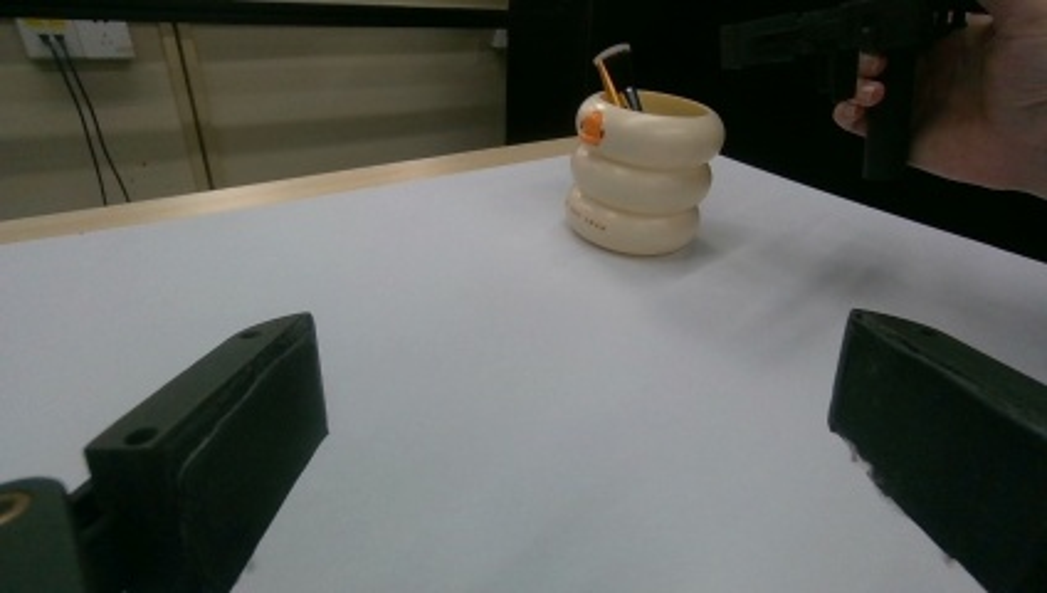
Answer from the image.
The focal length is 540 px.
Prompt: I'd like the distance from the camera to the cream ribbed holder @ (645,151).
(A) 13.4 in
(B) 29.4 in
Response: A

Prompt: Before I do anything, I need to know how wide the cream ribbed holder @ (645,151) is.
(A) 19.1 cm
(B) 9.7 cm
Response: B

